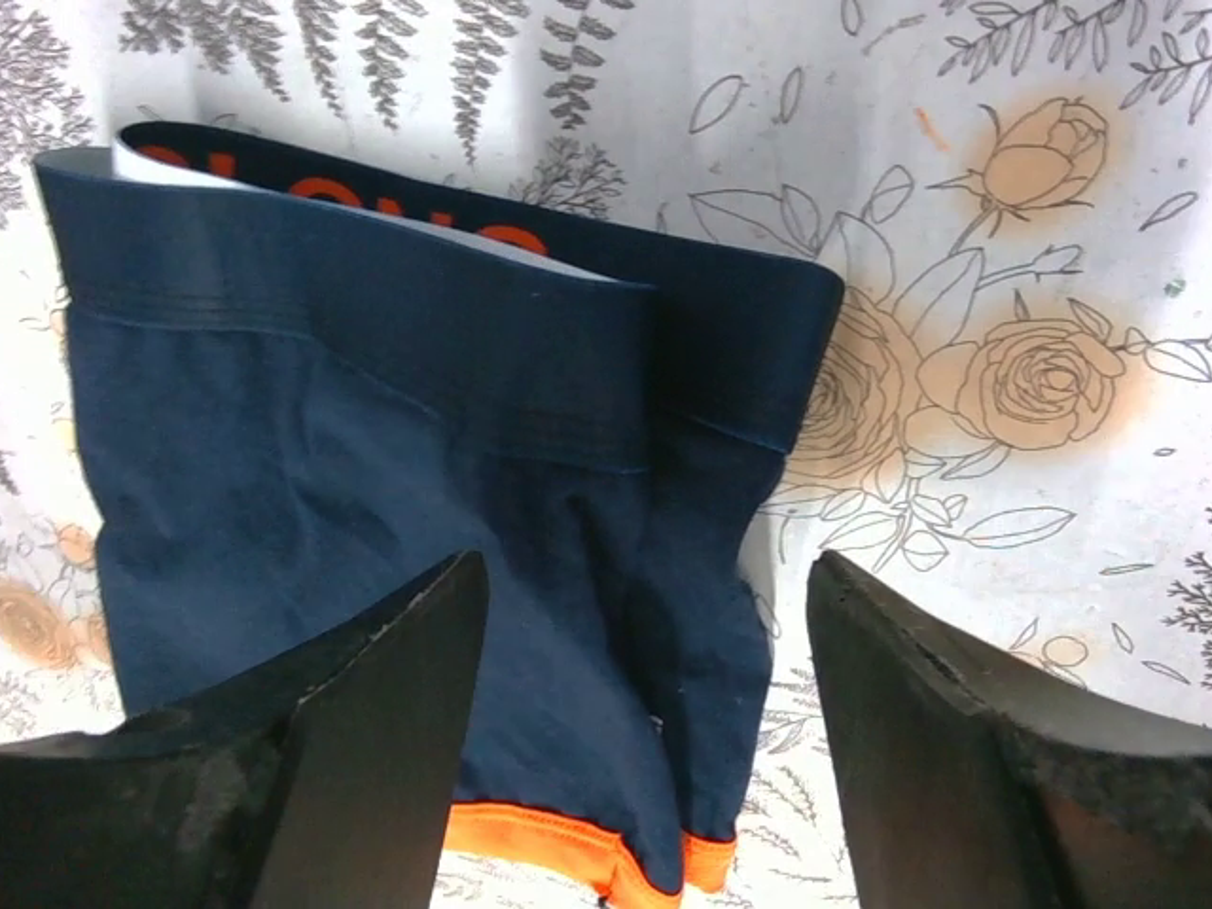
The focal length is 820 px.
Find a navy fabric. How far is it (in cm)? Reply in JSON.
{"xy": [375, 398], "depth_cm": 16.6}
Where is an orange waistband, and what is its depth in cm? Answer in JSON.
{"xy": [502, 832], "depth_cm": 23.4}
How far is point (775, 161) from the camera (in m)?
0.146
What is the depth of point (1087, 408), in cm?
14.9
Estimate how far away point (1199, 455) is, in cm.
14.7
